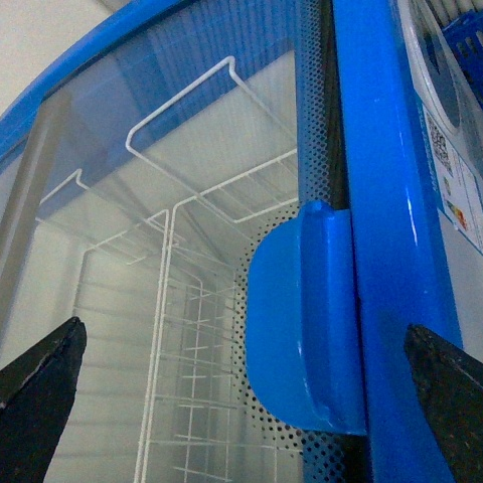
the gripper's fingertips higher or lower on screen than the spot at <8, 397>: higher
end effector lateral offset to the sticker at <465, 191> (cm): right by 12.5
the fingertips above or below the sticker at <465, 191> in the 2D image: below
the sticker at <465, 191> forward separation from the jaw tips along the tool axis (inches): 4.6
